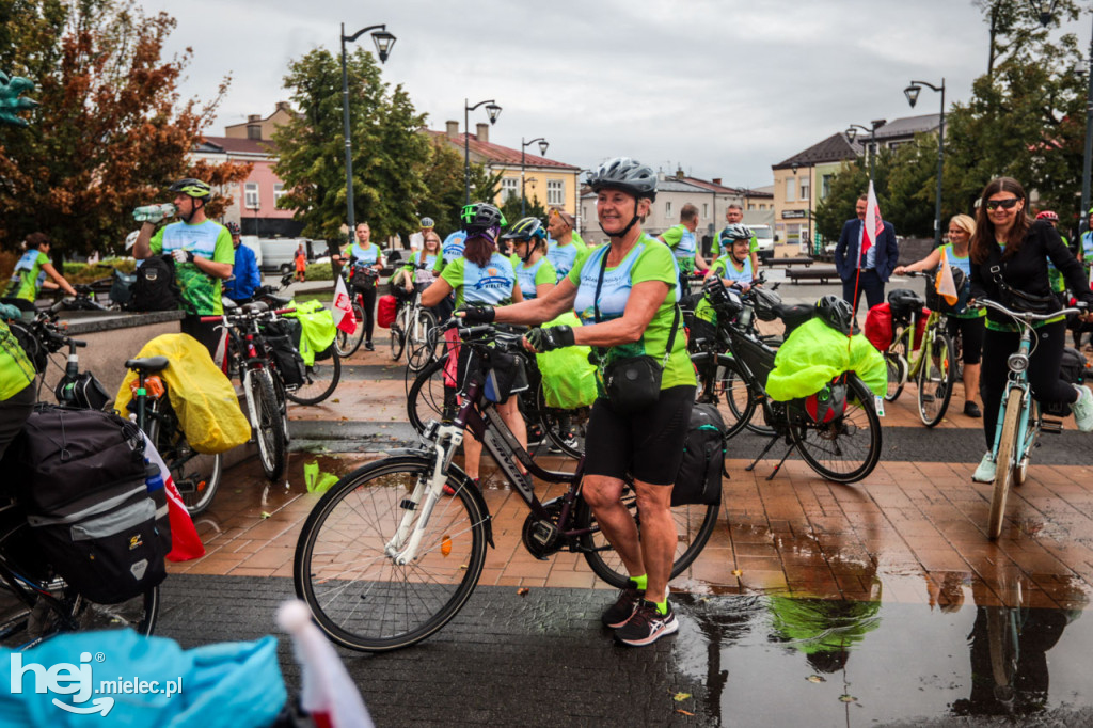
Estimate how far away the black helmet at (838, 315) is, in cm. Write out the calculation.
Edges: (816, 302), (857, 328)
Real span ≈ 33.6 cm
Span in pixels = sqrt((857 - 816)^2 + (328 - 302)^2) = 49 px
Focal length ≈ 940 px
Distance from the camera = focal length * real span / span in pixels = 940 * 33.6 / 49 = 644.6 cm
